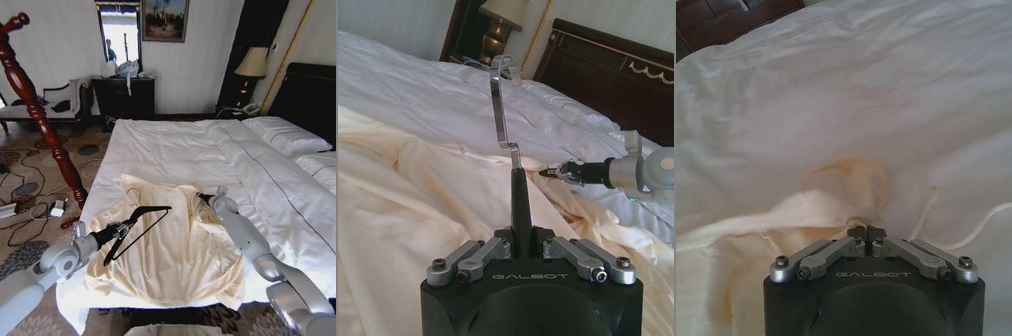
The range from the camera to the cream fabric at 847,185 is 246mm.
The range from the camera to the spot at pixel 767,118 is 455mm.
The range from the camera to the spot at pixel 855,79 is 435mm.
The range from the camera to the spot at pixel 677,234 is 269mm.
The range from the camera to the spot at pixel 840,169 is 265mm.
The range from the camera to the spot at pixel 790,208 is 248mm.
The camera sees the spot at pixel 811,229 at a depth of 235mm.
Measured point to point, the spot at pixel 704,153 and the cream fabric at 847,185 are 297mm apart.
